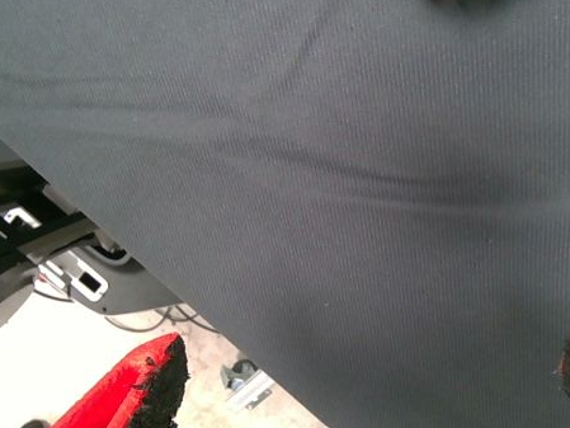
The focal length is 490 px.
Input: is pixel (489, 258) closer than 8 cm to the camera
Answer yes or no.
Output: No
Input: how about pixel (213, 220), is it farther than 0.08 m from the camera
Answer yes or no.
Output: Yes
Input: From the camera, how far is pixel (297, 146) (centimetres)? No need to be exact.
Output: Approximately 15 cm.
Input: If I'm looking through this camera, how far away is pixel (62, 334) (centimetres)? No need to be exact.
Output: Approximately 142 cm.
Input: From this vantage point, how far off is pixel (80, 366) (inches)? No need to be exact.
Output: About 57 in from the camera.
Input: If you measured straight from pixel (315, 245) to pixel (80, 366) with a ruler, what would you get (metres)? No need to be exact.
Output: I'd say 1.48 m.
